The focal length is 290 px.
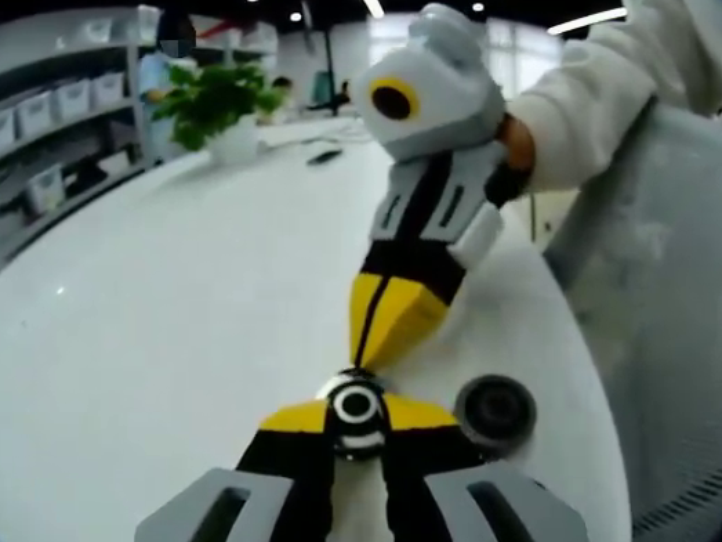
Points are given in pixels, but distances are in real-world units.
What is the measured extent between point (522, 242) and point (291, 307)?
0.235 m

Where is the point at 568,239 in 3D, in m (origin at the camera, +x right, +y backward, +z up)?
(0.201, -0.233, 0.029)

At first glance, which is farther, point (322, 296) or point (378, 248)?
point (322, 296)

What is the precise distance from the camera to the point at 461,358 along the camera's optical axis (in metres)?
0.164

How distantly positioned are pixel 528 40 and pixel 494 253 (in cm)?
556.3

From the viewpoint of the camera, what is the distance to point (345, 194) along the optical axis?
409mm

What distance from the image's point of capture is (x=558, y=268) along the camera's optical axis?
24.0cm

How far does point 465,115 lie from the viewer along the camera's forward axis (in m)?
0.125

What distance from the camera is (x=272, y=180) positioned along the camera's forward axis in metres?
0.511

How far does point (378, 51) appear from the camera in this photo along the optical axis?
12.802 ft

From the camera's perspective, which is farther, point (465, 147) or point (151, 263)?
point (151, 263)

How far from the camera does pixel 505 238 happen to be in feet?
0.923

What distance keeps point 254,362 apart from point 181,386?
0.052 metres

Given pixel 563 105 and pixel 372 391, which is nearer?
pixel 372 391

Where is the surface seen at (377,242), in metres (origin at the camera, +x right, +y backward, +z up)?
(0.009, -0.166, 0.016)

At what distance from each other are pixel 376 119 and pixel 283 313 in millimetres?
144

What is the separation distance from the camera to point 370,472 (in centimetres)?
11.1

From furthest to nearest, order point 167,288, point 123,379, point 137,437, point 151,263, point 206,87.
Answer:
point 206,87 → point 151,263 → point 167,288 → point 123,379 → point 137,437

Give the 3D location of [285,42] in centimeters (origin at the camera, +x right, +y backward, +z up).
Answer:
(-126.3, -378.9, 390.6)

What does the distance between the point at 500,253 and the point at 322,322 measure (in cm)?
17.7

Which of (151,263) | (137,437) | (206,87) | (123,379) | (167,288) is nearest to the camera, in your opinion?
(137,437)

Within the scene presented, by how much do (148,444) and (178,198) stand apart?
0.516 meters

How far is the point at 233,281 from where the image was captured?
0.798 feet
